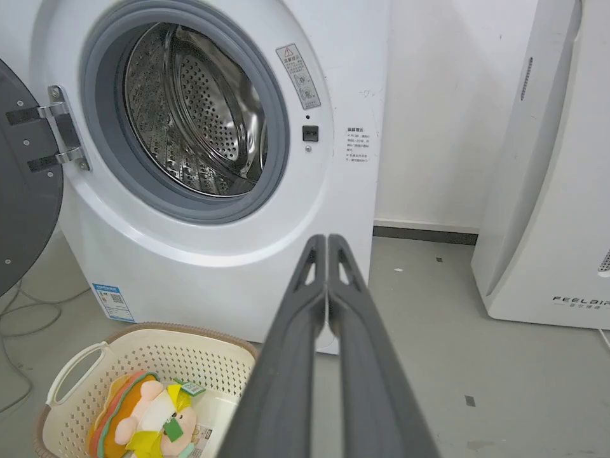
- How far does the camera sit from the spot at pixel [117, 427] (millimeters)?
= 486
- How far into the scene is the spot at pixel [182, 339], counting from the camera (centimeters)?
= 57.7
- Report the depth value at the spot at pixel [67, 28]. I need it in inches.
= 17.3
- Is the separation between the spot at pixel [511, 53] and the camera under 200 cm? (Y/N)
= Y
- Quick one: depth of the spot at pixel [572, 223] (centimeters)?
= 54.0
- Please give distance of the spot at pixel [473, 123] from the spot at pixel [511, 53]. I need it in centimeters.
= 17.7
